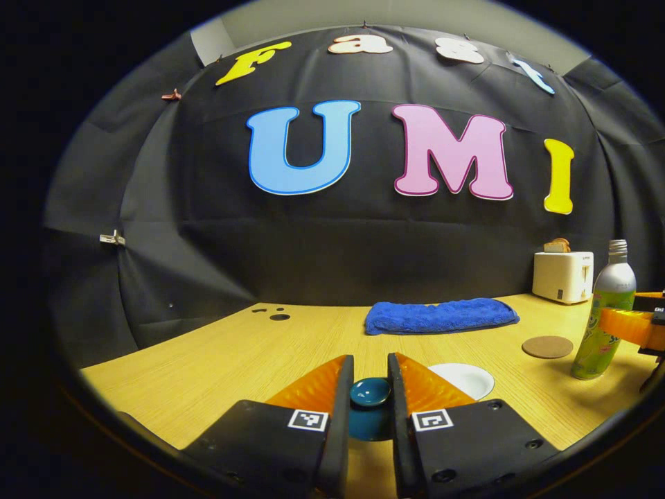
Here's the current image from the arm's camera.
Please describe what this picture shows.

A wide-angle view shows a gripper with orange and black fingers around a teal object above a wooden table that holds several household items, with colourful letters mounted on a black fabric backdrop.

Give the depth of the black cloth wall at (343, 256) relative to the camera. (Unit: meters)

0.597 m.

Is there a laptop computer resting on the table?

No, there is none.

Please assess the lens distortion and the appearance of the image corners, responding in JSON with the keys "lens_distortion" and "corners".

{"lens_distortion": "strong fisheye curvature", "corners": "dark"}

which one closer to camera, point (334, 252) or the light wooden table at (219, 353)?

The light wooden table at (219, 353).

